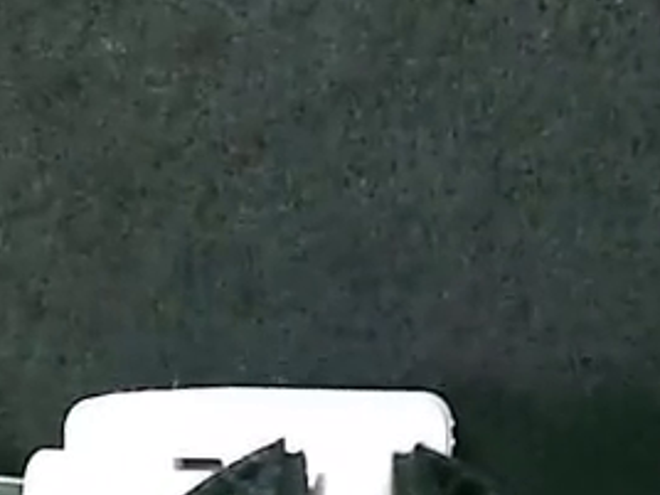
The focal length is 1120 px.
Guess how far the point at (188, 136) is from the lens. No need to be exact.
Answer: About 15 cm
please estimate depth for the point at (429, 439)
No need to be exact.
Answer: About 14 cm
depth of the point at (43, 94)
No need to be exact.
Answer: About 16 cm
Estimate the camera's range to the point at (626, 3). No need to be exact.
Answer: About 14 cm
What's the camera's distance to the point at (94, 3)? No need to be exact.
Answer: About 16 cm
